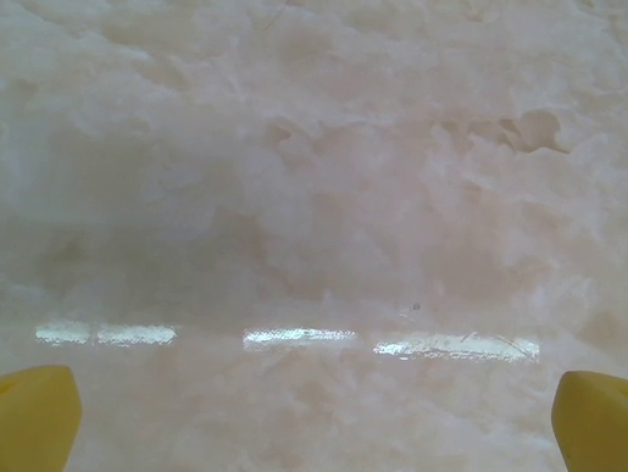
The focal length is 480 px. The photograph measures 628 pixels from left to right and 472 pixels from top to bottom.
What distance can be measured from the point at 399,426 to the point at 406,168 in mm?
126

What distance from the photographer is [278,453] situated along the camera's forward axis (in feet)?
0.694

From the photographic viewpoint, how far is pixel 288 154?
0.240 metres

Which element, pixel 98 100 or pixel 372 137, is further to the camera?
pixel 372 137

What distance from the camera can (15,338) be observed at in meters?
0.199

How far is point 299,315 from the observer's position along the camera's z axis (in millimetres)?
225

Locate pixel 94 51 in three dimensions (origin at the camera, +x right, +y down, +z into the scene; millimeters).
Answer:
(-107, -90, 229)

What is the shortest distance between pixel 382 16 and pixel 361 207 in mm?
115

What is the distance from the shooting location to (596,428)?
0.083m

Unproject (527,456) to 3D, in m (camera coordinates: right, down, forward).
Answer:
(0.103, 0.106, 0.234)

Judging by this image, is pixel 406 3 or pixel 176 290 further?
pixel 406 3

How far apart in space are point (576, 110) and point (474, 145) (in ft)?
0.249

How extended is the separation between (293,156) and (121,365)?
0.406 feet

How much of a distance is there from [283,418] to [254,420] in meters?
0.013

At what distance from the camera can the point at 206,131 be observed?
233 millimetres

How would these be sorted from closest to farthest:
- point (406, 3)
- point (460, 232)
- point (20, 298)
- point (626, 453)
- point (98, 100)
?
point (626, 453) < point (20, 298) < point (98, 100) < point (460, 232) < point (406, 3)

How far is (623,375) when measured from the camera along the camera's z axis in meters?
0.253

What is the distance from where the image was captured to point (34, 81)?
8.70 inches

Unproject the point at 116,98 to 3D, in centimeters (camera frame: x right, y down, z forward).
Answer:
(-9.5, -6.6, 22.7)

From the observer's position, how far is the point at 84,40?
229mm

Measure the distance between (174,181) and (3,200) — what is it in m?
0.074

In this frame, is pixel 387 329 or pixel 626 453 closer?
pixel 626 453

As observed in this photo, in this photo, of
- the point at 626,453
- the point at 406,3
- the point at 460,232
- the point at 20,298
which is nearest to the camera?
the point at 626,453
